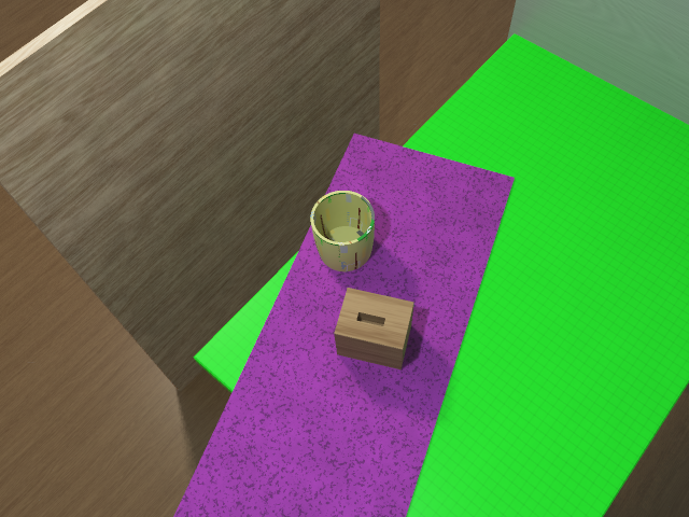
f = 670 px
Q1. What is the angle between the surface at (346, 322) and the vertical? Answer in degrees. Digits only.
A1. 90

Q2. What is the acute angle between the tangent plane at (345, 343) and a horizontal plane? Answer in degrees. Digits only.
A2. 90

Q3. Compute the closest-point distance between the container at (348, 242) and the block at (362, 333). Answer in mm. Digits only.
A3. 59

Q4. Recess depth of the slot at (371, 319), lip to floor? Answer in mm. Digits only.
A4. 22

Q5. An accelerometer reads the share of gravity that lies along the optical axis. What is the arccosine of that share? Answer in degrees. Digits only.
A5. 29

